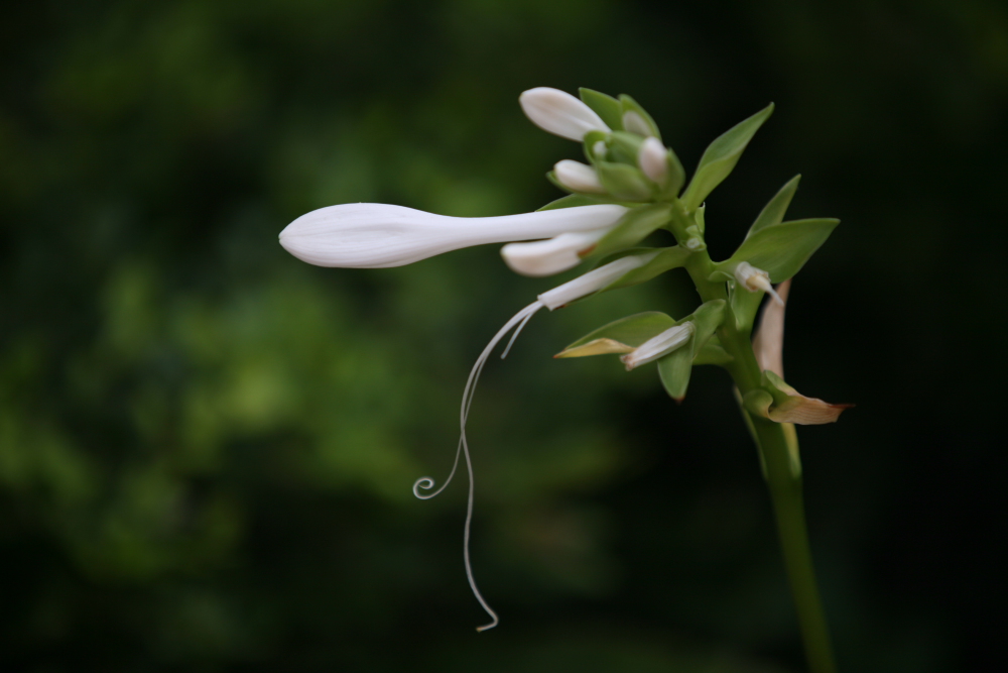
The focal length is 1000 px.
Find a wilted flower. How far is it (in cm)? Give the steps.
Location: (776, 367)
Endpoints: (763, 309), (806, 424)
Span in the image = sqrt((806 - 763)^2 + (424 - 309)^2) = 123 px
Actual span: about 3.5 cm
Depth = focal length * actual span / span in the image = 1000 * 3.5 / 123 = 28.5 cm
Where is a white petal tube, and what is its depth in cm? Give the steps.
Location: (419, 231)
Endpoints: (280, 240), (625, 210)
Span in the image = sqrt((625 - 280)^2 + (240 - 210)^2) = 346 px
Actual span: about 9.0 cm
Depth = focal length * actual span / span in the image = 1000 * 9.0 / 346 = 26.0 cm
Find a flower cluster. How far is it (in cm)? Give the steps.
Location: (611, 240)
Endpoints: (296, 220), (784, 281)
Span in the image = sqrt((784 - 296)^2 + (281 - 220)^2) = 492 px
Actual span: about 12.4 cm
Depth = focal length * actual span / span in the image = 1000 * 12.4 / 492 = 25.2 cm
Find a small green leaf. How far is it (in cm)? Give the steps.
Location: (781, 247)
Endpoints: (715, 271), (839, 223)
Span in the image = sqrt((839 - 715)^2 + (271 - 223)^2) = 133 px
Actual span: about 3.3 cm
Depth = focal length * actual span / span in the image = 1000 * 3.3 / 133 = 24.8 cm
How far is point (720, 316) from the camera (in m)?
0.249
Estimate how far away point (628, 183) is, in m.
0.236
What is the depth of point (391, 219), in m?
0.266
